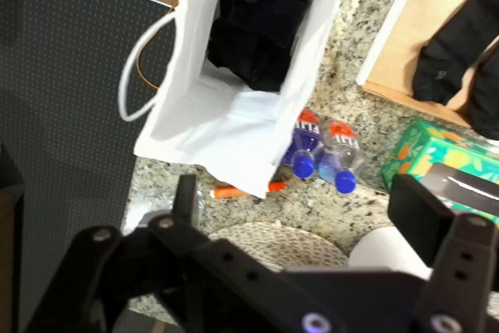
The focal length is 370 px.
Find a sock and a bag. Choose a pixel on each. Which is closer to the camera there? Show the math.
Sock: pixel (491, 11), depth ≈ 54.9 cm
Bag: pixel (218, 126), depth ≈ 48.9 cm
Depths: 48.9 < 54.9
Closer to the camera: bag
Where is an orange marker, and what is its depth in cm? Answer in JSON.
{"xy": [224, 192], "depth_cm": 62.5}
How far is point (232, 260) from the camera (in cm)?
9.1
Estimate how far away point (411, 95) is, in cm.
63.0
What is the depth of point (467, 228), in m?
0.11
